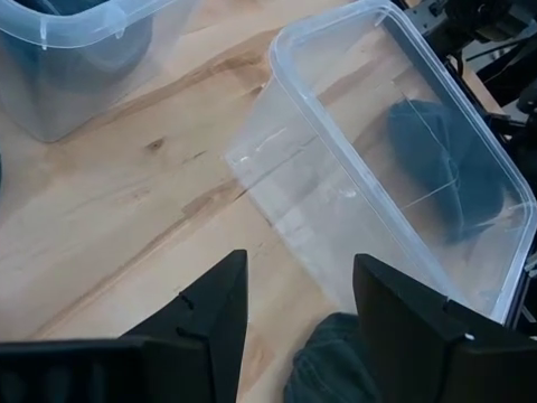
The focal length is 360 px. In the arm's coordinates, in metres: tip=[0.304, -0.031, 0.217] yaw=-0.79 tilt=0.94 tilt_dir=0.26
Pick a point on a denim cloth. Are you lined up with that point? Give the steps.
Denim cloth: at (330, 378)
Where the gripper would land, going straight down: (128, 329)
Error right in the image ~ 0.173 m
Error up in the image ~ -0.036 m
Image right, in the arm's axes = (cos(yaw), sin(yaw)) = (cos(-0.79), sin(-0.79)) = (0.704, -0.710)
Image up, in the arm's axes = (-sin(yaw), cos(yaw)) = (0.710, 0.704)
Move = error right * image right + error up * image up = 0.173 * (0.704, -0.710) + (-0.036) * (0.710, 0.704) = (0.096, -0.148) m
Goal = tip + move = (0.304, -0.031) + (0.096, -0.148) = (0.400, -0.179) m
Length of the move = sqrt(0.096**2 + (-0.148)**2) = 0.176 m
Lined up (within 0.02 m)? 0.176 >= 0.02, so no
